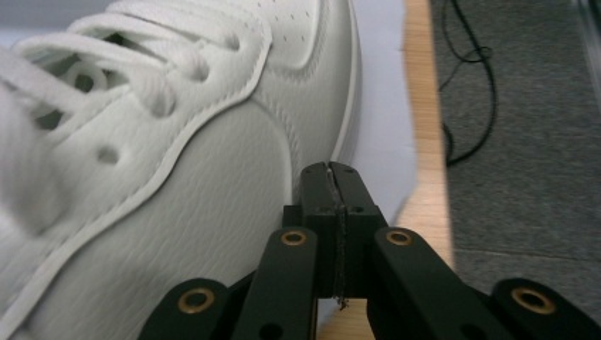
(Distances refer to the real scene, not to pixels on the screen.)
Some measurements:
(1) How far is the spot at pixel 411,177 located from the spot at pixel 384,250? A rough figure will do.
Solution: about 9 centimetres
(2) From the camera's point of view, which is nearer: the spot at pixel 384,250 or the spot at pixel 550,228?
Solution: the spot at pixel 384,250
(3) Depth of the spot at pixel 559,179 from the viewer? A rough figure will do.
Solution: about 79 centimetres
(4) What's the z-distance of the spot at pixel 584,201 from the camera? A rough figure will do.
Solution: about 77 centimetres
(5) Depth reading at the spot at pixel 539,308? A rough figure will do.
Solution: about 5 centimetres
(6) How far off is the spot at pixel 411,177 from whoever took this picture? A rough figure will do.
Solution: about 14 centimetres
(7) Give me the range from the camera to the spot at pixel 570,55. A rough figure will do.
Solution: about 90 centimetres
